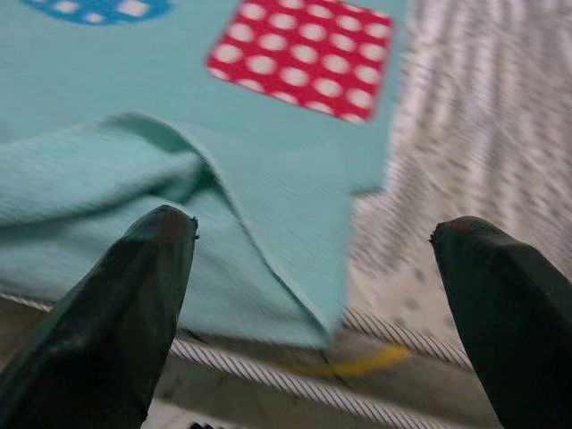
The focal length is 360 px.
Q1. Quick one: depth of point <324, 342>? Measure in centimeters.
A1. About 20.7 centimetres.

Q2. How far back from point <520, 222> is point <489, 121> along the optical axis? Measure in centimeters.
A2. About 4.6 centimetres.

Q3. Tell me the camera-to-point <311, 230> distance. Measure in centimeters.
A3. About 21.8 centimetres.

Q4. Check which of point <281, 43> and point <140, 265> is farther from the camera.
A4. Point <281, 43>.

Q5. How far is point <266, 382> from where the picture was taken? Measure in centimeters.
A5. About 23.4 centimetres.

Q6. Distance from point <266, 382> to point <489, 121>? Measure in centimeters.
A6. About 27.9 centimetres.

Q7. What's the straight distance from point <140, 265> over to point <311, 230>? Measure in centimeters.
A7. About 15.7 centimetres.

